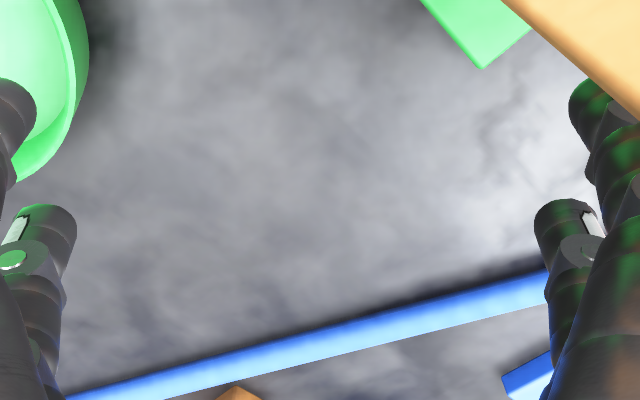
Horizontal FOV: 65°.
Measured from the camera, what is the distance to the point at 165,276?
0.818 feet

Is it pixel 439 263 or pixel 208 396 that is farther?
pixel 208 396

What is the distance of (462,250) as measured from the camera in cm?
24.4

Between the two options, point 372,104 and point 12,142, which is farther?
point 372,104

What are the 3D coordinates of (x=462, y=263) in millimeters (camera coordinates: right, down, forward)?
(70, 31, 248)

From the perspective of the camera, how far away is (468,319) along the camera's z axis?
9.78 inches

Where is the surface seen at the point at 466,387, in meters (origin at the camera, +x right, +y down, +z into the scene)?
(0.088, 0.113, 0.303)

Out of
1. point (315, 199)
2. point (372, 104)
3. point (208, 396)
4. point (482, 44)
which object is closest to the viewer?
point (482, 44)

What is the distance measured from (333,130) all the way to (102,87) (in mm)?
92

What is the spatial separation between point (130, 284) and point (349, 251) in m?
0.11

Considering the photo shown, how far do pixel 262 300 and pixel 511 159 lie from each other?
0.454 feet

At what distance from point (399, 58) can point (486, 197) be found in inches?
3.06

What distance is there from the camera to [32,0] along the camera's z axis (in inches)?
6.62

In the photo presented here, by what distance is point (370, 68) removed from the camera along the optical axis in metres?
0.19

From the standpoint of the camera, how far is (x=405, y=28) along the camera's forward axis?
7.25 inches

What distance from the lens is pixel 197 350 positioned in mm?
280

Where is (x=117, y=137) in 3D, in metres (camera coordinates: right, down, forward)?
(-0.083, -0.026, 0.207)

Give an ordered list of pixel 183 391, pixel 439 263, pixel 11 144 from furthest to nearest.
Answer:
pixel 183 391
pixel 439 263
pixel 11 144

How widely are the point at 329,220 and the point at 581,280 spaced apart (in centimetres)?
13.0

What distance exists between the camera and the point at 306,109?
20.1 centimetres

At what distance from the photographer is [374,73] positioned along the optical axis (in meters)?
0.19

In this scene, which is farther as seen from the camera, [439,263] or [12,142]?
[439,263]

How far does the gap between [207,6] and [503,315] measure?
0.21 meters
